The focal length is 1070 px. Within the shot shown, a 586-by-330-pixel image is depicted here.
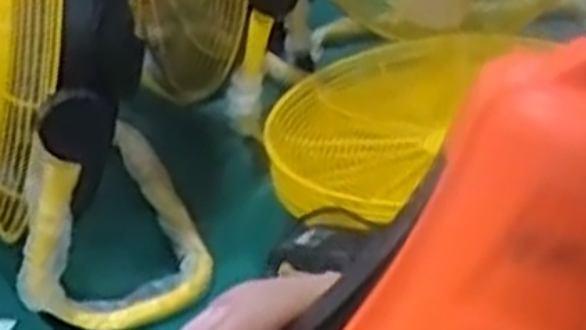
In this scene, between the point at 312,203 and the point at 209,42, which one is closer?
the point at 312,203

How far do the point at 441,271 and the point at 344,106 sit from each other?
1.233 m

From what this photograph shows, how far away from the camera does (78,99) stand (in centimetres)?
101.8

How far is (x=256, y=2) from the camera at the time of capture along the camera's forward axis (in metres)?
1.274

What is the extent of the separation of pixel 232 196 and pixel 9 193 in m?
0.320

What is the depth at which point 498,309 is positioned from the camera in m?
0.181

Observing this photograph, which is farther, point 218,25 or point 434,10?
point 434,10

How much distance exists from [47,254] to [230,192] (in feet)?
1.112

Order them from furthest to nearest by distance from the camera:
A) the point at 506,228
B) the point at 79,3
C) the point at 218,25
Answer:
the point at 218,25 > the point at 79,3 > the point at 506,228

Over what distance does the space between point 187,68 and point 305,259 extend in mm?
444

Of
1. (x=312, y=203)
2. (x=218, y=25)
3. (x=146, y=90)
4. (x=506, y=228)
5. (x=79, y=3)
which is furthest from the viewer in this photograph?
(x=146, y=90)

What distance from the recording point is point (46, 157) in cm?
102.0

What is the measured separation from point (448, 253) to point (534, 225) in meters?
0.017

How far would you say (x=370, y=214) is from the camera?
43.41 inches

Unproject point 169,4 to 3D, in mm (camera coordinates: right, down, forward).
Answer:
(-163, -214, 1448)

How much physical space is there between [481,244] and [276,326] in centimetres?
5.1

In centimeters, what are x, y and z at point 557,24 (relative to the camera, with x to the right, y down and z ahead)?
(41.3, -22.0, 162.9)

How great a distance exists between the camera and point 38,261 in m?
1.049

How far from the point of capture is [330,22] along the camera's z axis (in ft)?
5.213

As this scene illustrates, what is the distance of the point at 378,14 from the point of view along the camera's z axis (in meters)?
1.581

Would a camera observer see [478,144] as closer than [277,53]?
Yes

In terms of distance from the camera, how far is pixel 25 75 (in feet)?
3.359

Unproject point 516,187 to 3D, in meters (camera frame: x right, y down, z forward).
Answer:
(0.036, 0.004, 0.172)
